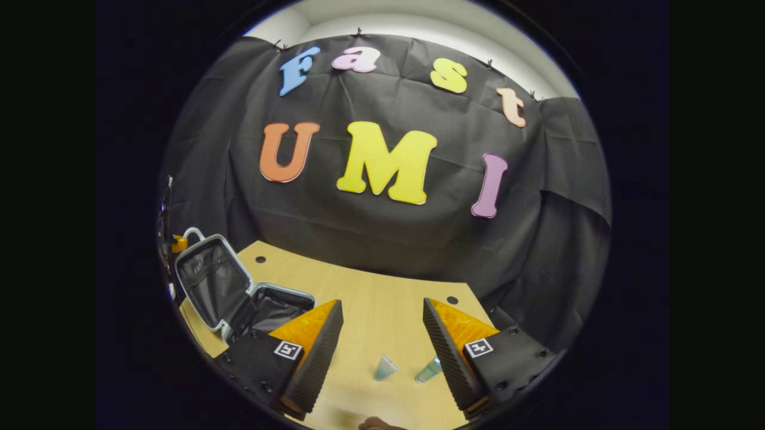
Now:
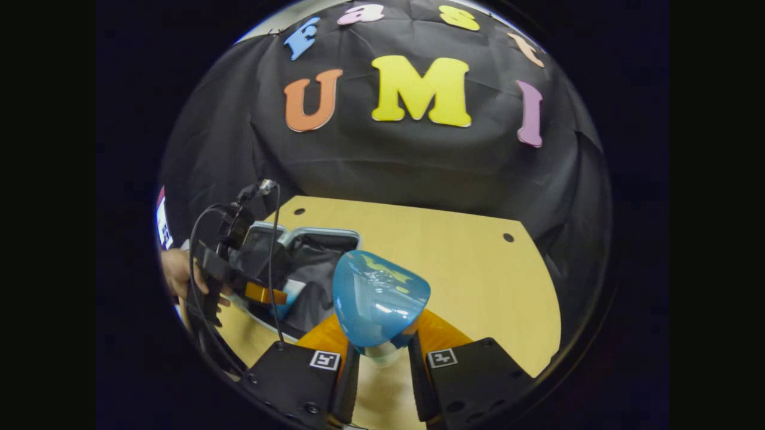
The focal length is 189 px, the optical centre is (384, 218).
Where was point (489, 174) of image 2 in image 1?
[438, 245]
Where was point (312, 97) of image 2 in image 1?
[287, 148]
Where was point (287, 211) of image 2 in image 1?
[249, 255]
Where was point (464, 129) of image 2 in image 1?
[418, 207]
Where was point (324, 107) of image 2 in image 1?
[295, 161]
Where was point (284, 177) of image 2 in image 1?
[250, 221]
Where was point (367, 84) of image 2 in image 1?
[338, 149]
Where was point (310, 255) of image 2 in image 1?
[272, 309]
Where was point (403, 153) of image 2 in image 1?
[361, 222]
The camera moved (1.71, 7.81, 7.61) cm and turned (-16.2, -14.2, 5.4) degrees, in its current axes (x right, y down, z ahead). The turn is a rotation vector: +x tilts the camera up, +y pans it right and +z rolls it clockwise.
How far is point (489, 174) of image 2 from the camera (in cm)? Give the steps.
Match in image 1: (438, 245)
Lens distortion: too large to triangulate
Estimated depth ≈ 63.0 cm
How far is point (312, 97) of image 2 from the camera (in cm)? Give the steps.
Match in image 1: (287, 148)
Lens distortion: too large to triangulate
Estimated depth ≈ 64.0 cm
